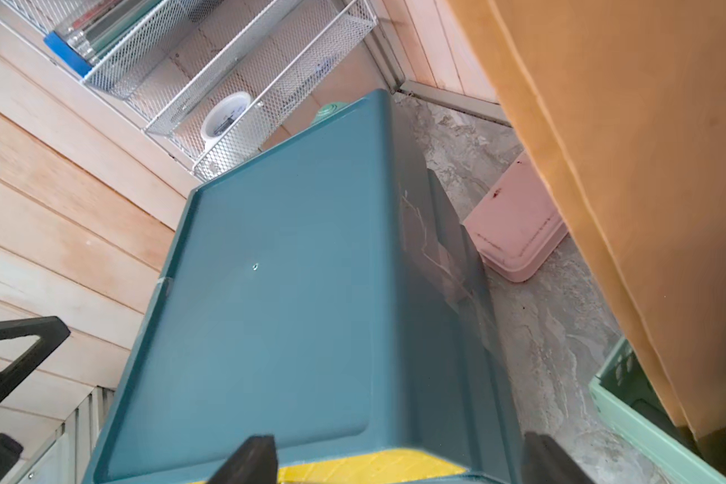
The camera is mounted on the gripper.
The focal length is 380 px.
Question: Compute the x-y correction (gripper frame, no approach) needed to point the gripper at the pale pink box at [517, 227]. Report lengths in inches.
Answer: Right: 4.5 inches; down: 2.7 inches.

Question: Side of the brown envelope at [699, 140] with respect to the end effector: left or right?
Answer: Right.

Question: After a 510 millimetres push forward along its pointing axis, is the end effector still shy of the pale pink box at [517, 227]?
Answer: No.

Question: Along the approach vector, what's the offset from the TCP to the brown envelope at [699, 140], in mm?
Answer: Roughly 54 millimetres.

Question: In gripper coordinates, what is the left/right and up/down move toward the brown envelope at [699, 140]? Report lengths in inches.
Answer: Right: 3.6 inches; up: 2.4 inches.

